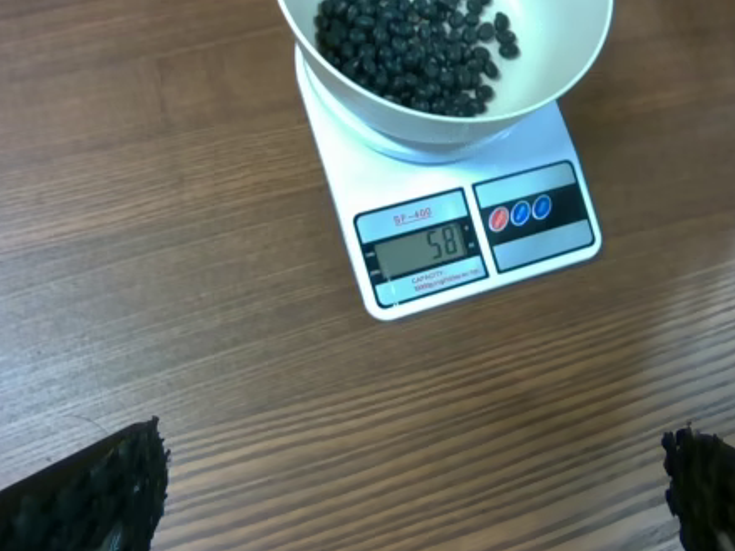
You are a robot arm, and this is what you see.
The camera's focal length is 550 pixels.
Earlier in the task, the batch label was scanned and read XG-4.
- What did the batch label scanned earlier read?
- XG-4
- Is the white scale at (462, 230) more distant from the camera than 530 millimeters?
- No
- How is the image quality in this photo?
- The photo is brightly lit but slightly soft, so the smallest print is hard to read.
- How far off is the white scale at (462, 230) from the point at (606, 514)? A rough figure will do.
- 189 millimeters
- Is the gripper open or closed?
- The gripper is open, with its two dark fingers far apart at the lower corners of the view.
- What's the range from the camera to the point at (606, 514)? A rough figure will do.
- 308 millimeters
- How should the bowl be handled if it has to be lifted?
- Grip it firmly by the rim and keep it level so that its contents don't spill.
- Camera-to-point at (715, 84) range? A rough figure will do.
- 368 millimeters
